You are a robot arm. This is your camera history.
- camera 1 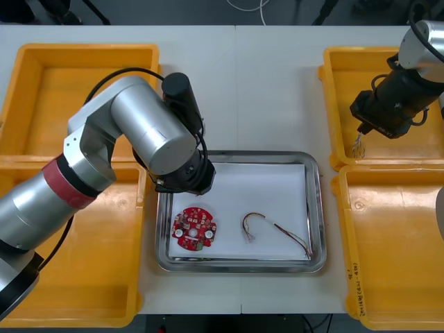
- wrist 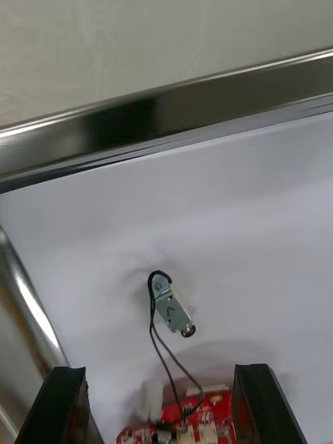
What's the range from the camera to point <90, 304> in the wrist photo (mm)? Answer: 136 millimeters
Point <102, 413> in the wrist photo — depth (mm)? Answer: 162 millimeters
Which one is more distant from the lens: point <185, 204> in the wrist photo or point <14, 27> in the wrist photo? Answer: point <185, 204> in the wrist photo
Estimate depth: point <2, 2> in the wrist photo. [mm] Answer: 94 millimeters
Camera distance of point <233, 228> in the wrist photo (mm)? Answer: 131 millimeters
